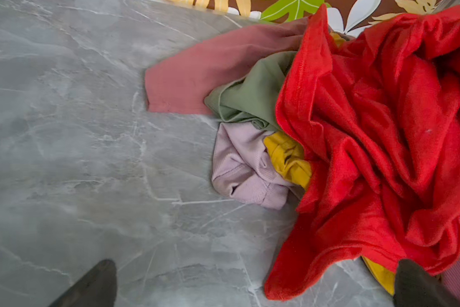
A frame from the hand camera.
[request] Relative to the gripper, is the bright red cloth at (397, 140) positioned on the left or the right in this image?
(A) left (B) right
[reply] B
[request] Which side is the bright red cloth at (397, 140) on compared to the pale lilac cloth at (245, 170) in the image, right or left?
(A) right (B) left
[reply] A
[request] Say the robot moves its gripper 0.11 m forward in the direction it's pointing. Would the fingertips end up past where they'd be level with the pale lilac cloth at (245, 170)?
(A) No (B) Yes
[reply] A
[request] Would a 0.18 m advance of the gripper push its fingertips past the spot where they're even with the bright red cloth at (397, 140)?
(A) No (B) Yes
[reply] B
